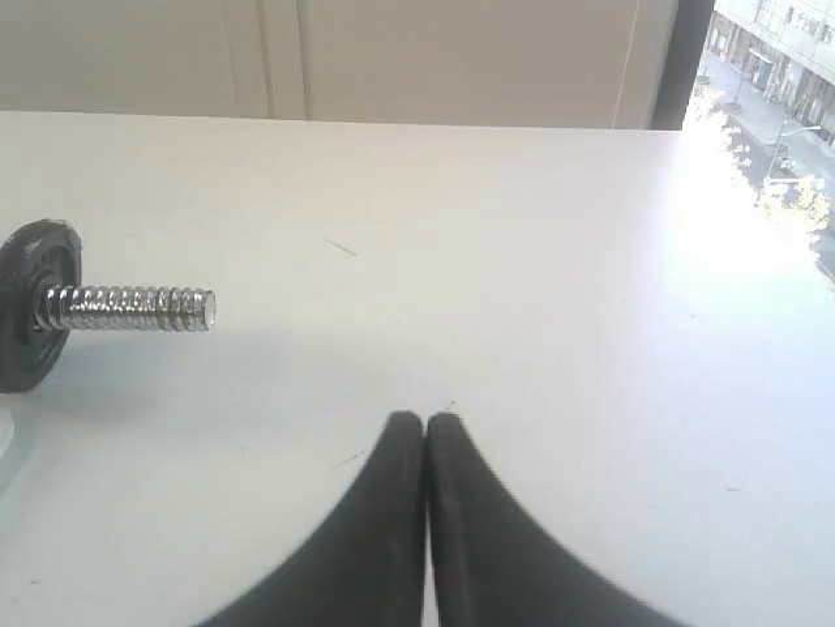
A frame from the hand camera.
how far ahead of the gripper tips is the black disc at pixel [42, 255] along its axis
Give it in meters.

~0.19 meters

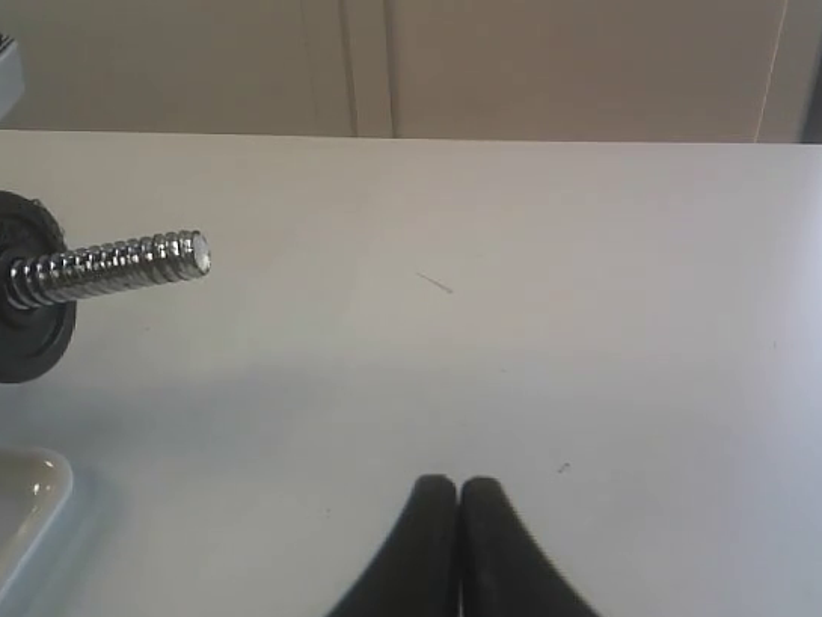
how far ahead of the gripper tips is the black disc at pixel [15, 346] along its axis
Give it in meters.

~0.20 meters

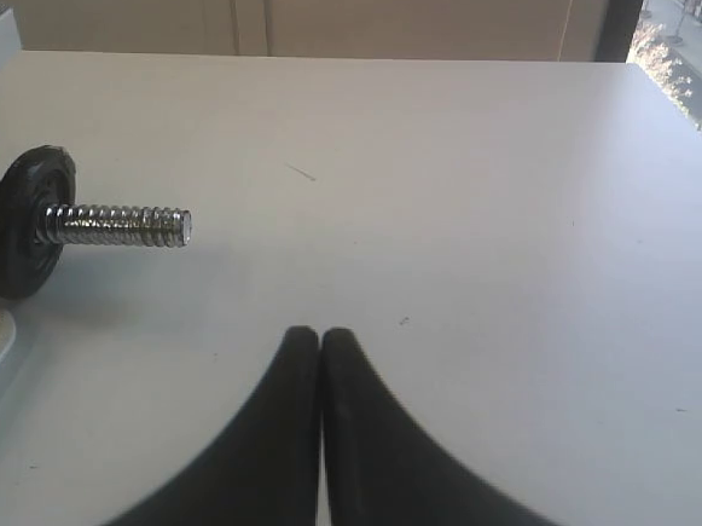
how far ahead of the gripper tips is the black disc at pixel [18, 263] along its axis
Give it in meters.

~0.18 meters

